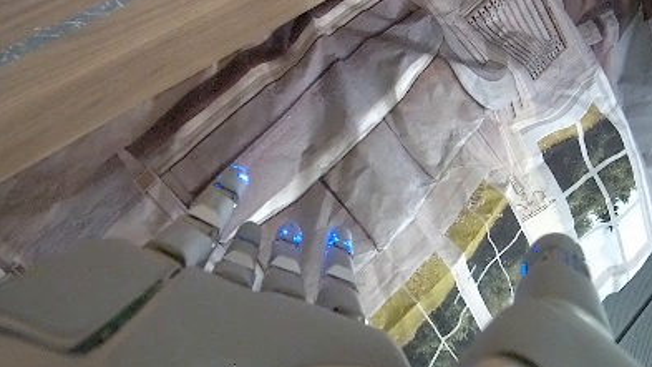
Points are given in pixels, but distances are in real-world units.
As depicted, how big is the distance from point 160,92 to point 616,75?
1015 mm

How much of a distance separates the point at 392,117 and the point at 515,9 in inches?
13.94

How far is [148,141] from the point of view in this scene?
525 millimetres

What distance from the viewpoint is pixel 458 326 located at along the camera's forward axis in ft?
2.048

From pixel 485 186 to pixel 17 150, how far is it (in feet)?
2.296

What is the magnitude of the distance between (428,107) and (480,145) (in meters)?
0.130

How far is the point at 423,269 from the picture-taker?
1.954 ft

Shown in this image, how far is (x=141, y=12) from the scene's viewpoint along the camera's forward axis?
33.7 cm

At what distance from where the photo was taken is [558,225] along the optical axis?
79.7 centimetres

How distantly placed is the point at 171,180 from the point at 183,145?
0.050 meters

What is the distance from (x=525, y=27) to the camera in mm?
780

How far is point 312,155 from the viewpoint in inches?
24.22

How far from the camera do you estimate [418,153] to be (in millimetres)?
688

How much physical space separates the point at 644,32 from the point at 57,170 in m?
1.248

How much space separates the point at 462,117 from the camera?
72.6 cm

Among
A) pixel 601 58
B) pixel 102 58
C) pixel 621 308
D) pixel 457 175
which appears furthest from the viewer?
pixel 621 308

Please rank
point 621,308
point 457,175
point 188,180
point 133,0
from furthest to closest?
1. point 621,308
2. point 457,175
3. point 188,180
4. point 133,0

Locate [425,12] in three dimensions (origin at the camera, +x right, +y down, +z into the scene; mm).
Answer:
(189, -298, 726)

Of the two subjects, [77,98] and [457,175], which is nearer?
[77,98]

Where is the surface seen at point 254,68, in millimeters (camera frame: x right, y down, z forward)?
(-112, -164, 592)

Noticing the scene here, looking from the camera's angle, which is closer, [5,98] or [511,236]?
[5,98]

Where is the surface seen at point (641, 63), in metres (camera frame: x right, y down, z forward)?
(0.769, -0.266, 0.929)

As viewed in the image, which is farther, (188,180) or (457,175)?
(457,175)
